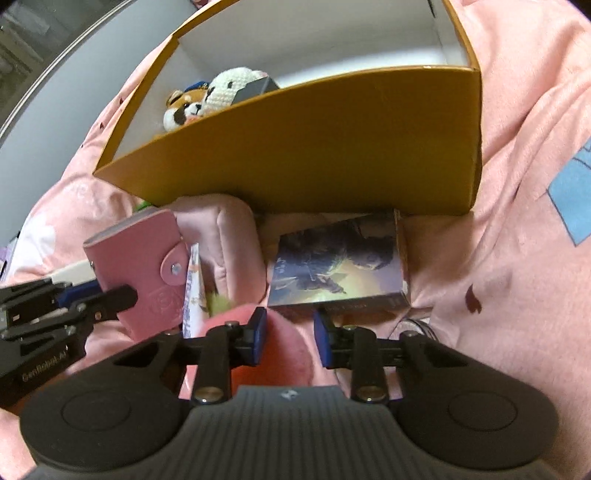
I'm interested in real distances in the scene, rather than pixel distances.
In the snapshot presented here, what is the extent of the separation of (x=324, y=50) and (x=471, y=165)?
0.24 metres

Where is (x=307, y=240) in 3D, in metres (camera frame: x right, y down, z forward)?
(0.011, -0.006, 0.181)

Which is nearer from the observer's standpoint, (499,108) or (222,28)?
(499,108)

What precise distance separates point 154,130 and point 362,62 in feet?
0.72

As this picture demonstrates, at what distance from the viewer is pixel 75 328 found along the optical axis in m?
0.12

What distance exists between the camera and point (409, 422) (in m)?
0.04

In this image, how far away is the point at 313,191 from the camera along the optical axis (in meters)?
0.17

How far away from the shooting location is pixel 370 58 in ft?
0.70

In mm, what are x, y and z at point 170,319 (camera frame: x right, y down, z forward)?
(-96, 56, 200)

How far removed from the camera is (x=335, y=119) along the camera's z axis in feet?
0.32

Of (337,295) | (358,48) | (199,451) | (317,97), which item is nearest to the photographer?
(199,451)

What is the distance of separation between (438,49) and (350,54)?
91 mm

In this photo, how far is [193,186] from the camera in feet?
0.63

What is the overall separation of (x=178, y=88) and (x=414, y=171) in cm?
28.3

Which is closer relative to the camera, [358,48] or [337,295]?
[337,295]

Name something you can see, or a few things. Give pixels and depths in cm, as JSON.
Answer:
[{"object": "dark picture box", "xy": [338, 271], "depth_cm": 15.9}, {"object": "orange box", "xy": [314, 155], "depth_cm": 12.7}]

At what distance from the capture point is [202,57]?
28.0 cm

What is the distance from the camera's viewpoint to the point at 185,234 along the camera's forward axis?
19.7 cm
